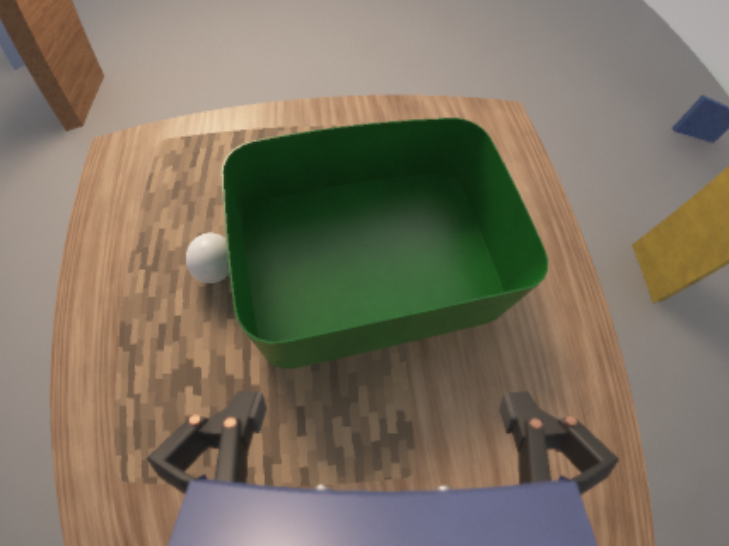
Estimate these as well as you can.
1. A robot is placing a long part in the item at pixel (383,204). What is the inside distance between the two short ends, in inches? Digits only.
11.7
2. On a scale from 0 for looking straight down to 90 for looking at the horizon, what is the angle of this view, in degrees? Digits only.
25
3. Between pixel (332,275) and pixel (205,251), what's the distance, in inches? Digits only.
5.8
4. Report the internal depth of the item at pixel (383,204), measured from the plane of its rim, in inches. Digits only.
4.2
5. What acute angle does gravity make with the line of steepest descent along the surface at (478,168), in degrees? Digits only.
0
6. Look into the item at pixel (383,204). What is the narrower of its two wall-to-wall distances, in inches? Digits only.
8.7
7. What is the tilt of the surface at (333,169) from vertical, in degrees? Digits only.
0
